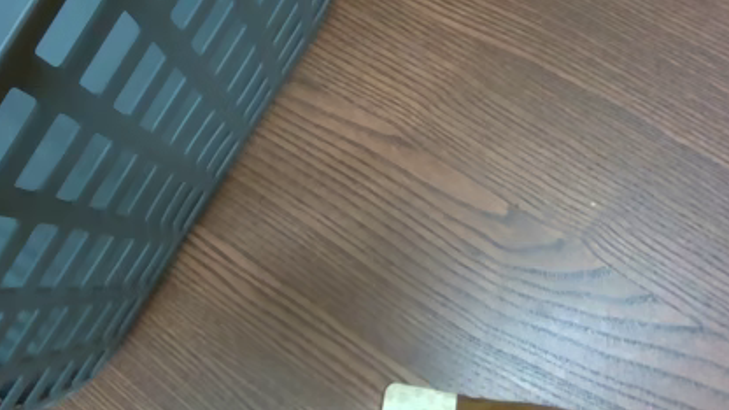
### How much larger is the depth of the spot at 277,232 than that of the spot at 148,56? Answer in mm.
about 182 mm

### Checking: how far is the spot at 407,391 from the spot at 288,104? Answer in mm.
about 205 mm

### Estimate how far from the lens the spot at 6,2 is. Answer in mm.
about 121 mm

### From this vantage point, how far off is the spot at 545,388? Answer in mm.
about 351 mm

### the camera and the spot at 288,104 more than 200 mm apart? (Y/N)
Y

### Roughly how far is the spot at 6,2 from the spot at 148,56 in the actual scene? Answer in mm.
about 73 mm

